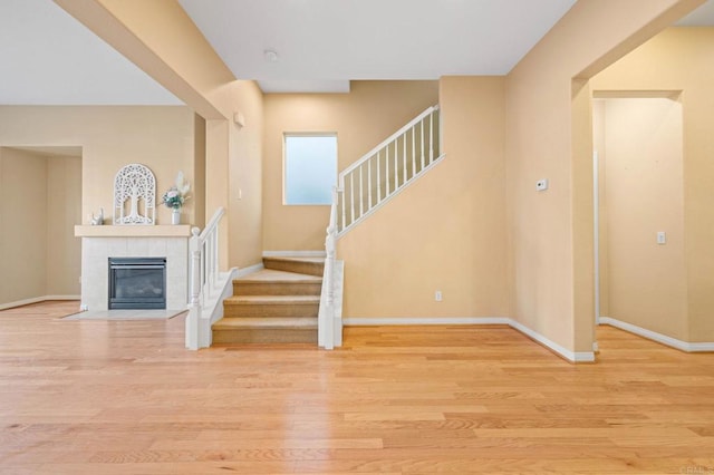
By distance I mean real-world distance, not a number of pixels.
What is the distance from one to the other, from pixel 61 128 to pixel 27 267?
2.43 metres

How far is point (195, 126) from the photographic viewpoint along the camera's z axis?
552 centimetres

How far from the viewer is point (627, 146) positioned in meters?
4.07

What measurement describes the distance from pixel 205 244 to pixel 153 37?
78.9 inches

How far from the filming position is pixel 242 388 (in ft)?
8.36

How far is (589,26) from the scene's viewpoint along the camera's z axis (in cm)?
285

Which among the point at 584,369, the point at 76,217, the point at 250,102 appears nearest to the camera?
the point at 584,369

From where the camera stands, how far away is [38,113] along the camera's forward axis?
549 cm

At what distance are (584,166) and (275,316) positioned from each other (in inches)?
133

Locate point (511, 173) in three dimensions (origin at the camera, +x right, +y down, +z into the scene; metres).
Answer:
(1.89, -0.78, 4.30)

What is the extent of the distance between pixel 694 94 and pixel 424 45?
8.79ft

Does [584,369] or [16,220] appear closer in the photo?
[584,369]

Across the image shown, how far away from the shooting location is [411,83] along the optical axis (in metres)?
5.79

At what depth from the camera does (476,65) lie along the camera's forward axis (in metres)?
4.16

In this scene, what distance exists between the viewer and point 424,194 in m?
4.45

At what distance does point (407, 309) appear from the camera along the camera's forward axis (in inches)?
175

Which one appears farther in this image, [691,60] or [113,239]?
[113,239]

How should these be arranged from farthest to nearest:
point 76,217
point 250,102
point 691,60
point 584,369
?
point 76,217, point 250,102, point 691,60, point 584,369

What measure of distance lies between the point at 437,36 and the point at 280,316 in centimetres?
335

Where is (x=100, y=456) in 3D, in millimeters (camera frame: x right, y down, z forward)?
(-1290, 1104, 1771)

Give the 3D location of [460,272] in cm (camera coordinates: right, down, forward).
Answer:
(130, 44, 444)

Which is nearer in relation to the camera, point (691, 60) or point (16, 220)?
point (691, 60)

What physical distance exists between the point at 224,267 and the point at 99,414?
2083 millimetres
